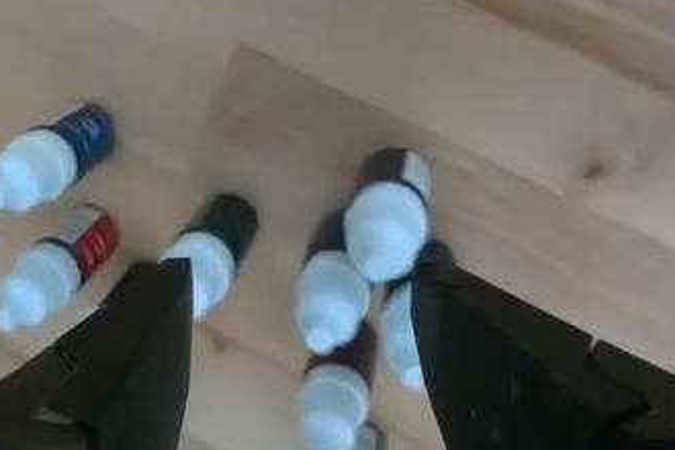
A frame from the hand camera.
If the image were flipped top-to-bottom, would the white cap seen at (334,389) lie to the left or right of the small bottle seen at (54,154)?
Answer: right
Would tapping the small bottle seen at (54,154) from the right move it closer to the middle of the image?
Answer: no
